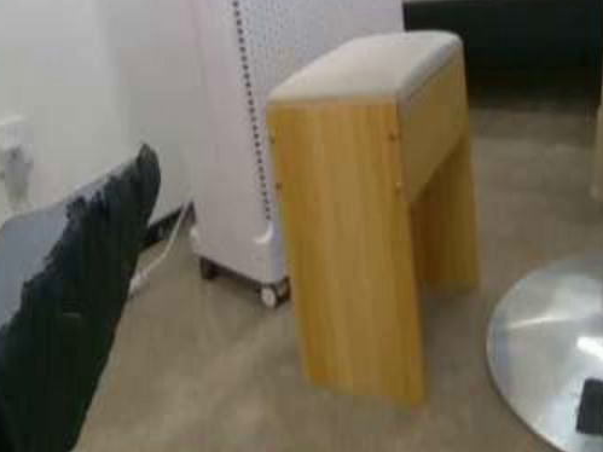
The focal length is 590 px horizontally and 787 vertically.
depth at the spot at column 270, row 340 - 123.5 centimetres
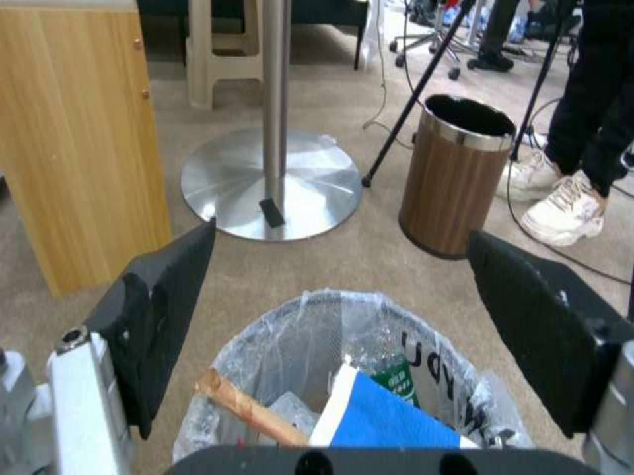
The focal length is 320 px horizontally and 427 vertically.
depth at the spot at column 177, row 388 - 54.7 centimetres
